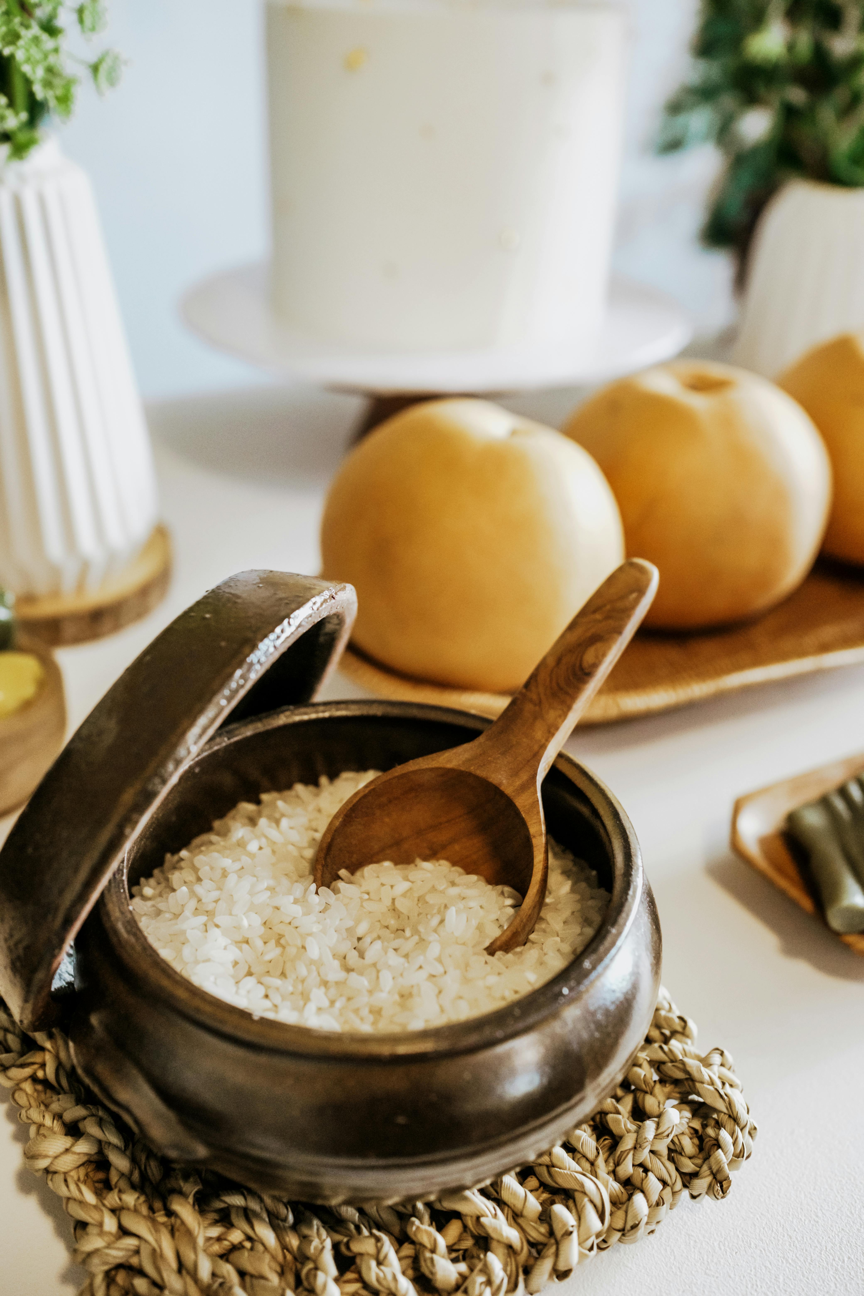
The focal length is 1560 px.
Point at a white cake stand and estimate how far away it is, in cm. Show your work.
Pixel: (430, 373)
Edge pixels: (185, 319), (675, 354)
Apparent size = sqrt((675 - 185)^2 + (354 - 319)^2) = 491 px
Physical size: about 22.9 cm
Depth = focal length * physical size / apparent size = 1560 * 22.9 / 491 = 72.8 cm
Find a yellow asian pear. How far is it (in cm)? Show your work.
Pixel: (466, 541)
Edge pixels: (329, 577), (606, 486)
Apparent size = sqrt((606 - 329)^2 + (577 - 486)^2) = 292 px
Physical size: about 10.5 cm
Depth = focal length * physical size / apparent size = 1560 * 10.5 / 292 = 56.1 cm
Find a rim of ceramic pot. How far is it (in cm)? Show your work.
Pixel: (386, 1042)
Edge pixels: (122, 960), (643, 887)
Apparent size = sqrt((643 - 122)^2 + (960 - 887)^2) = 526 px
Physical size: about 12.9 cm
Depth = focal length * physical size / apparent size = 1560 * 12.9 / 526 = 38.3 cm
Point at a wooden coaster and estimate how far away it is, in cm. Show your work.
Pixel: (104, 600)
Edge pixels: (34, 634), (170, 565)
Apparent size = sqrt((170 - 34)^2 + (634 - 565)^2) = 153 px
Physical size: about 6.3 cm
Depth = focal length * physical size / apparent size = 1560 * 6.3 / 153 = 64.2 cm
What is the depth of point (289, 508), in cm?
77.4
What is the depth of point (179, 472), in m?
0.814
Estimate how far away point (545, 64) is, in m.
0.680
